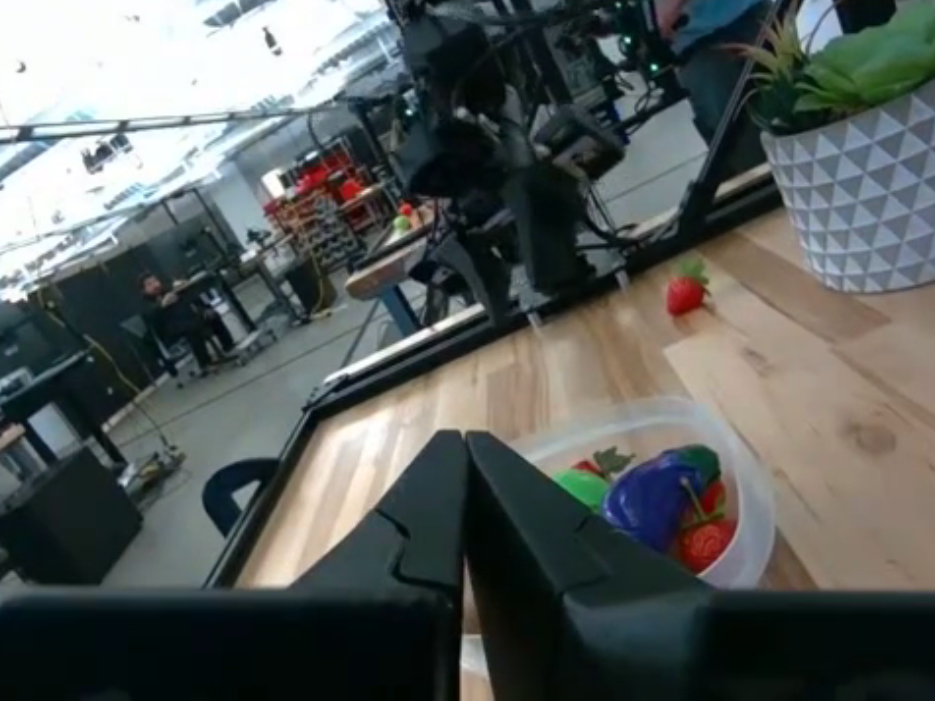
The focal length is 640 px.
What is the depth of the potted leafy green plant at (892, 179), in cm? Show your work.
Real size ~ 17.5 cm
Endpoints: (862, 32), (914, 284)
Size in the image = sqrt((914 - 862)**2 + (284 - 32)**2) = 257 px
Distance from the camera = focal length * real size / size in the image = 640 * 17.5 / 257 = 43.6 cm
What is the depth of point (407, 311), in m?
2.128
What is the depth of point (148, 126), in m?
5.379
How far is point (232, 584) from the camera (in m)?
0.579
